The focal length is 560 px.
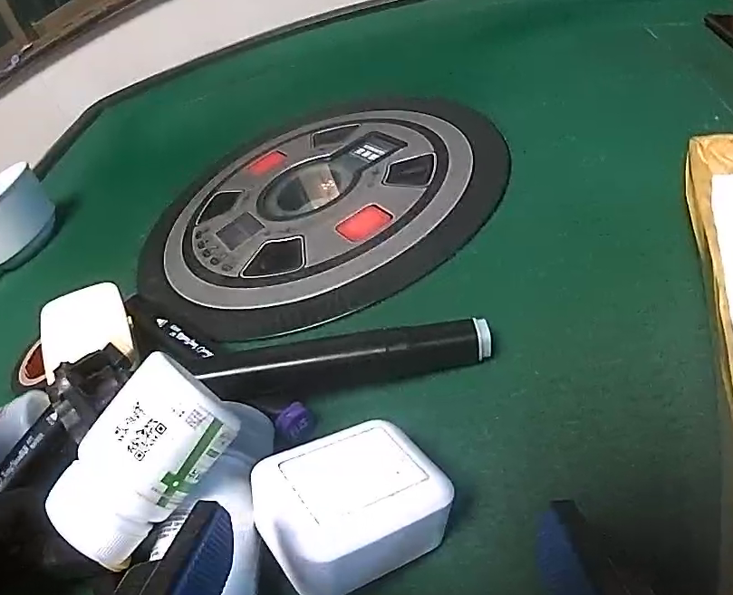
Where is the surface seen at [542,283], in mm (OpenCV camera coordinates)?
(71, -7, 219)

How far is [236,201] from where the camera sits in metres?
0.342

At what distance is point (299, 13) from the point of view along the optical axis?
122.6cm

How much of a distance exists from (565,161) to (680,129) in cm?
7.7

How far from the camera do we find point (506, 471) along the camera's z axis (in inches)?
6.49

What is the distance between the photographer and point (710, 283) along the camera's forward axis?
18.8 centimetres

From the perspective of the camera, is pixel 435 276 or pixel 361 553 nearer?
pixel 361 553

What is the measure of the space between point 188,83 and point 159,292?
426 mm

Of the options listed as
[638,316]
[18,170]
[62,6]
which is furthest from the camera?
[62,6]

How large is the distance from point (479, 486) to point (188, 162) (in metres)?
0.362

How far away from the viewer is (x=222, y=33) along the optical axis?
4.136 feet

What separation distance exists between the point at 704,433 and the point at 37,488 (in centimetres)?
23.8

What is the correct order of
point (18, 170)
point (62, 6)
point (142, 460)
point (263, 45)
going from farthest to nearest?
point (62, 6), point (263, 45), point (18, 170), point (142, 460)

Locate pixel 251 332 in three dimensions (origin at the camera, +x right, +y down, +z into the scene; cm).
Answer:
(-5.2, 1.5, 24.8)

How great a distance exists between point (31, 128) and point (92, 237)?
4.481 feet

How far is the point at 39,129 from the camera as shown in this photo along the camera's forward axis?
140.7 cm

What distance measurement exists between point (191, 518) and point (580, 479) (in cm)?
11.5

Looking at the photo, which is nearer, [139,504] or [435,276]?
[139,504]

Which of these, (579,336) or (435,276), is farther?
(435,276)

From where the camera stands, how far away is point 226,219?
33.0 cm

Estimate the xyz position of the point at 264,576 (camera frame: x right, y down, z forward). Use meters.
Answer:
(-0.034, 0.089, 0.161)

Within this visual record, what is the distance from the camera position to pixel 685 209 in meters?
0.225

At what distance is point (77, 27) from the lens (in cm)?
122.2
